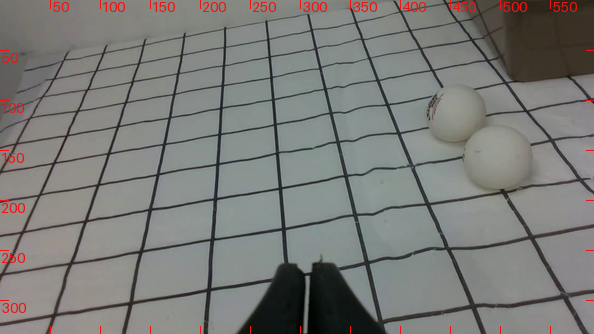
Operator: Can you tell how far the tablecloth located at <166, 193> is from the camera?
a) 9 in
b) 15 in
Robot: b
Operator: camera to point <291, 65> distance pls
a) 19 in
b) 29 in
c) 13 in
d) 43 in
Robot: a
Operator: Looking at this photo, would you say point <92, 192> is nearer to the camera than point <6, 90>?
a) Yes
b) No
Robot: a
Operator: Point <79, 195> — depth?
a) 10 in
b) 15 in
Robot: b
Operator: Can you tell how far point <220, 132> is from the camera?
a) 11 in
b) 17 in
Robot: b
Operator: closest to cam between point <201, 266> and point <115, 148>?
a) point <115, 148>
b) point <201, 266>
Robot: b
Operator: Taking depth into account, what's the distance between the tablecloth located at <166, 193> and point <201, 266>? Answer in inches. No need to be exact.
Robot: 3 in
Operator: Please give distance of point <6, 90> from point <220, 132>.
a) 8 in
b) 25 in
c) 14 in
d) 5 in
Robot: c
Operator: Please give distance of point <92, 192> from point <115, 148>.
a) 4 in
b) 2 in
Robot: b
